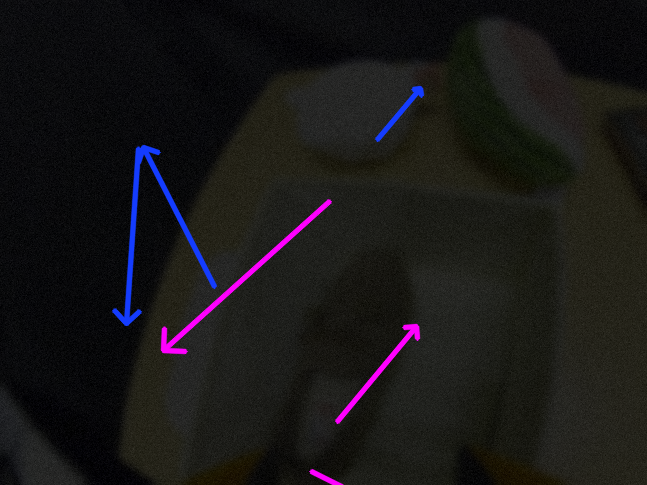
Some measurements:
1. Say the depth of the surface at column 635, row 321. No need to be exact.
24 cm
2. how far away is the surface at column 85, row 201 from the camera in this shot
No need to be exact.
70 cm
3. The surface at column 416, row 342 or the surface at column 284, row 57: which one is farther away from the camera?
the surface at column 284, row 57
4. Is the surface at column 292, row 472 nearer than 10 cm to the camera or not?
no
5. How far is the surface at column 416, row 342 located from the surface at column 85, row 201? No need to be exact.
78 cm
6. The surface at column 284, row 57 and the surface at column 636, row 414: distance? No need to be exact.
92 cm
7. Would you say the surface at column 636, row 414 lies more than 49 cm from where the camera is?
no
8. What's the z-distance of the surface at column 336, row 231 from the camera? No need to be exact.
32 cm
